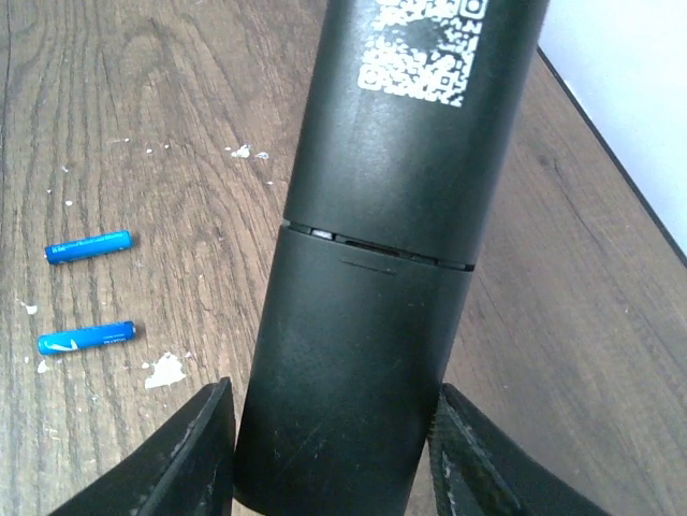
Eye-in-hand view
Could you estimate how far point (50, 83) is from the camera? I need it in centimeters.
=> 29.0
Check: the white code label at (429, 48) nearer than 3.2 cm to camera?
=> nope
What's the camera depth reading for point (537, 301)? I need it in centimeters.
=> 31.6
Tell me how far into the scene point (505, 342) sits, measured from the camera. I need it in centimeters.
=> 29.2
Distance of point (383, 139) from camera < 4 cm?
=> nope
How far is it from point (499, 262) over to the white code label at (429, 48)? I need it in centimeters.
=> 27.7
distance from camera to point (131, 176)? I need it in centimeters.
=> 27.3
If I'm looking through this camera, how far away is point (246, 310)? I need it in centimeters.
=> 25.3
